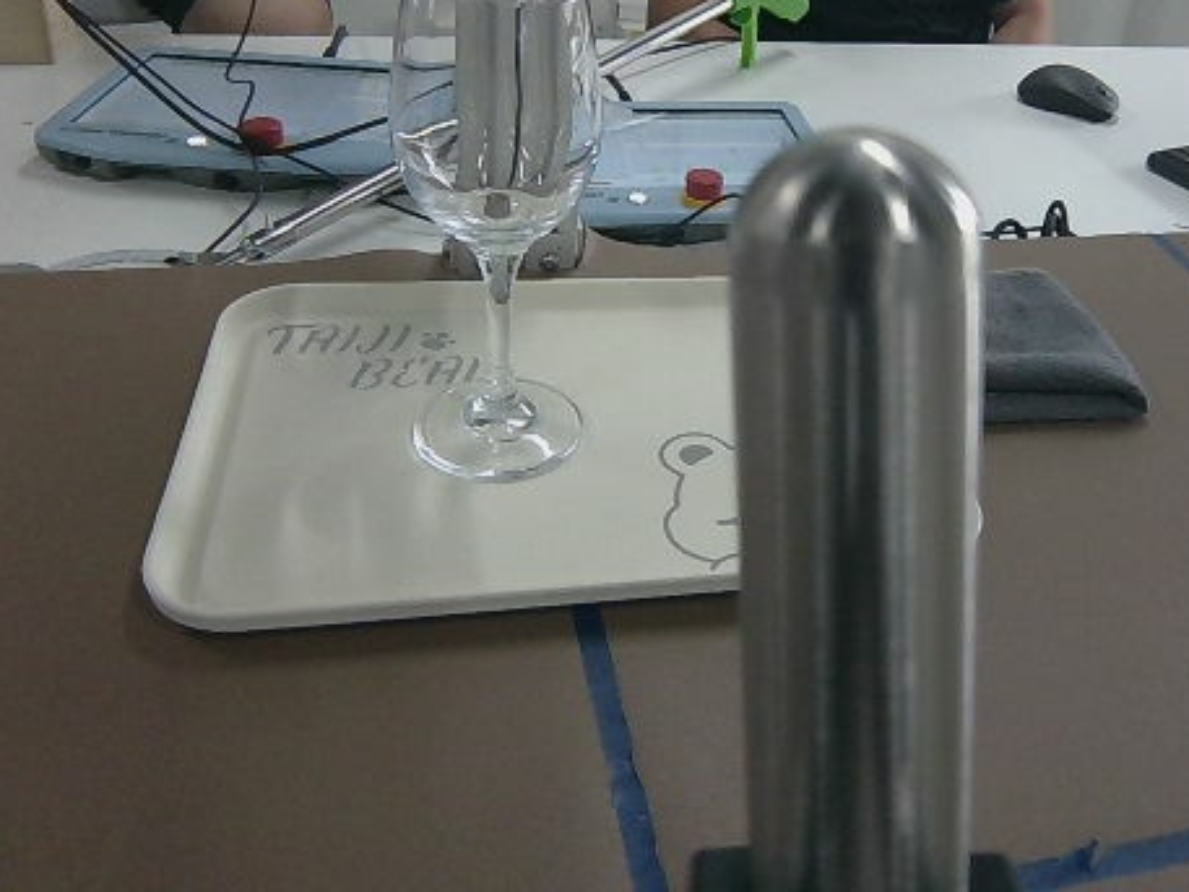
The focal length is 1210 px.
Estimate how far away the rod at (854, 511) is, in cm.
9.1
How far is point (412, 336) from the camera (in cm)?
57.3
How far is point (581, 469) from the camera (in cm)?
49.8
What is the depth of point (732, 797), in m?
0.368
